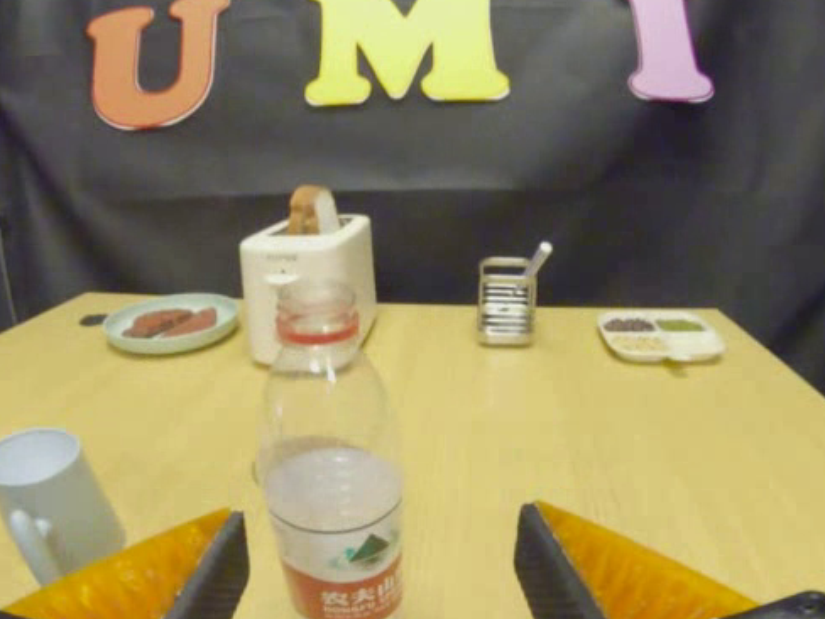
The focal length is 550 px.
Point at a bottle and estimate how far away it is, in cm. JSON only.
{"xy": [330, 465], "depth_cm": 21.7}
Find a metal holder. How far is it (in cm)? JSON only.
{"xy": [502, 296], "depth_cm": 69.8}
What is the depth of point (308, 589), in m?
0.24
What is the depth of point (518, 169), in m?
0.86
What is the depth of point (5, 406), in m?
0.57
